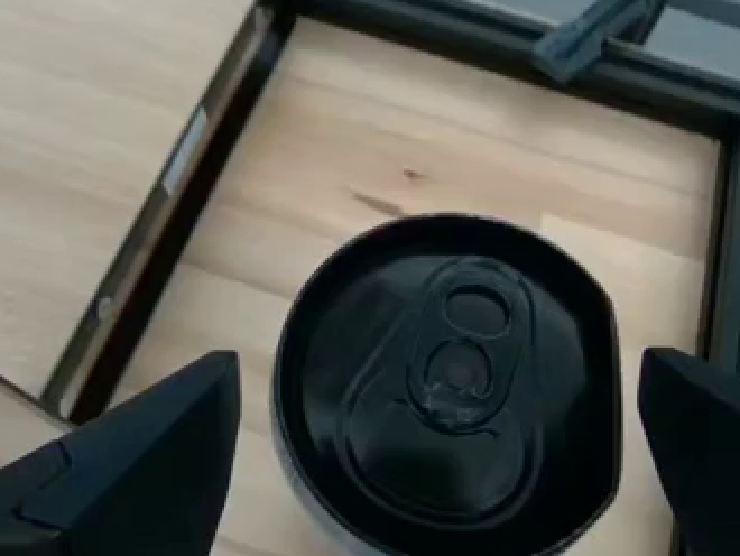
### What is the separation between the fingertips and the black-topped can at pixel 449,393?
4 mm

